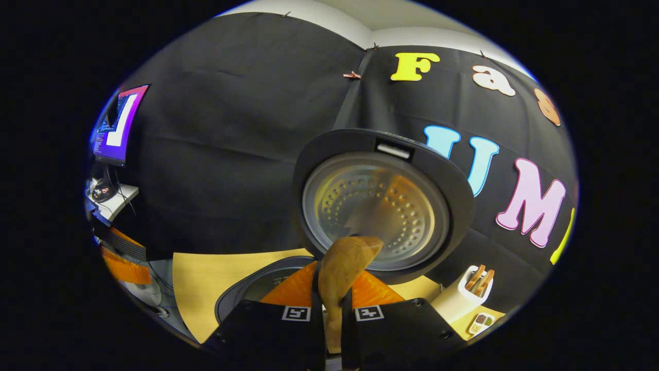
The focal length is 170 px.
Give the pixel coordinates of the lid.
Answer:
(378, 203)

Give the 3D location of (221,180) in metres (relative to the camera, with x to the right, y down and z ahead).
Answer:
(-0.615, -0.062, 0.787)

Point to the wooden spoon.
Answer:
(342, 270)

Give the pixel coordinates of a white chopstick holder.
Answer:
[458,299]

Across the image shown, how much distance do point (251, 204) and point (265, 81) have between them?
87.1 cm

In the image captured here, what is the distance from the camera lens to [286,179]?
3.603ft

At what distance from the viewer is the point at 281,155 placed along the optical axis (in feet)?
3.281

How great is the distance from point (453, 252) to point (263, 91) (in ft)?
4.467

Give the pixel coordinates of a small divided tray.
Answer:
(478, 323)

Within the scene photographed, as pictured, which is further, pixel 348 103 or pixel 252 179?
pixel 252 179

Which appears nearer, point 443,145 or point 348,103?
point 443,145

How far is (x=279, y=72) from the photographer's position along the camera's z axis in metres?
0.708

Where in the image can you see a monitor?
(118, 123)

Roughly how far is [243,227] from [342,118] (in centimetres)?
102.0

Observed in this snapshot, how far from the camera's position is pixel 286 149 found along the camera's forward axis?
3.287ft

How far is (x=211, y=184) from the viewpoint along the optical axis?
74.8 cm

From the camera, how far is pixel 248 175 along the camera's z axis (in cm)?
90.0

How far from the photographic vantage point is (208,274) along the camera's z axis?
30.4cm

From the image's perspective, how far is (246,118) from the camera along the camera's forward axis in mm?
740

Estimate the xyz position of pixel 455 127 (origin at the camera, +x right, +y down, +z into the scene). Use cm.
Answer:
(55.0, -31.1, 50.9)

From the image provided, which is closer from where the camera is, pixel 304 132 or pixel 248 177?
pixel 248 177

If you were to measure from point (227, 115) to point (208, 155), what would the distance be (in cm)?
26.2
